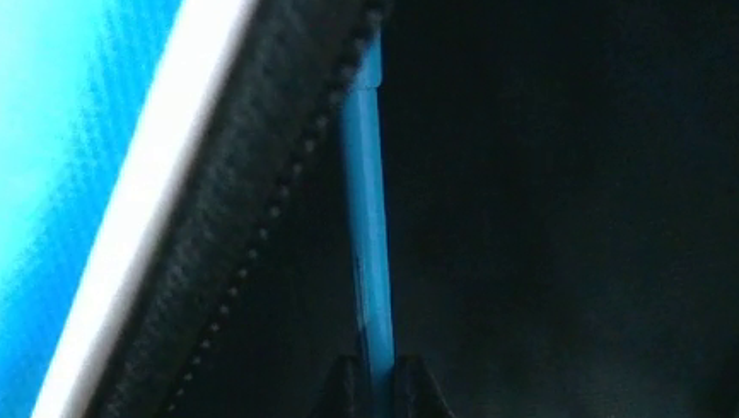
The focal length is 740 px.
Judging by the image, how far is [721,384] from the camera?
17.8 centimetres

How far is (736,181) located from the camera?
17.2cm

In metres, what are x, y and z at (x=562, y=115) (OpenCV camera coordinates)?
(0.049, -0.023, 0.190)

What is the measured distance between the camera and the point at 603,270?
0.189 metres

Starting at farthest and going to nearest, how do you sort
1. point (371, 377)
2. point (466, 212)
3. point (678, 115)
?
1. point (466, 212)
2. point (678, 115)
3. point (371, 377)

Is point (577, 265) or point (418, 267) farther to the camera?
point (418, 267)

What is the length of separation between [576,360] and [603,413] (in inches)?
0.65

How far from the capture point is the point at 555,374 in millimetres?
200

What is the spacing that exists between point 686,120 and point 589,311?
0.175ft

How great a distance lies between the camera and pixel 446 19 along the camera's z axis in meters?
0.201

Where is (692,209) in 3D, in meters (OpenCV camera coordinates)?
(0.078, 0.000, 0.177)

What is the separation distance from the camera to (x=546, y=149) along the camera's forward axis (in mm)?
194

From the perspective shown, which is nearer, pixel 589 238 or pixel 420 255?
pixel 589 238

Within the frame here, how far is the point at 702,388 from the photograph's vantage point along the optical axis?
0.591 ft

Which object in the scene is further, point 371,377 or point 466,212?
point 466,212

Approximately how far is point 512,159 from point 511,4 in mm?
39

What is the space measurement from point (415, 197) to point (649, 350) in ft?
0.251

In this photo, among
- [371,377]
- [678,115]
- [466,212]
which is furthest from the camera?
[466,212]

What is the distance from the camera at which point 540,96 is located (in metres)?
0.192

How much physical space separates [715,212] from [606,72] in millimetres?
43

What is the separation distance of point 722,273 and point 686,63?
5.0 cm

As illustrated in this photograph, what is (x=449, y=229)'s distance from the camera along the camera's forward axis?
211 millimetres

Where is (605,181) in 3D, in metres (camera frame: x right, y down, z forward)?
(0.059, -0.007, 0.187)
